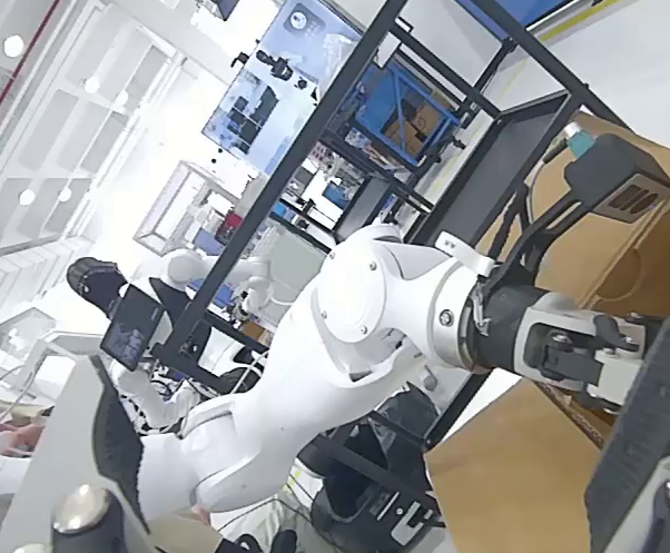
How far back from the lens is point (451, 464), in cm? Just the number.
43.2
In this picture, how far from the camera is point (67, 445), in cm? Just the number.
9.5
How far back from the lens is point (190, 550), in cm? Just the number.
91.9
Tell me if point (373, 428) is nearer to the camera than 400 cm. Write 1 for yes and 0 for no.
1
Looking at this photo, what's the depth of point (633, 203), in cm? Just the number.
28.5
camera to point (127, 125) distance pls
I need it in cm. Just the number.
552.5
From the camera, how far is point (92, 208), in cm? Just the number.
568.1
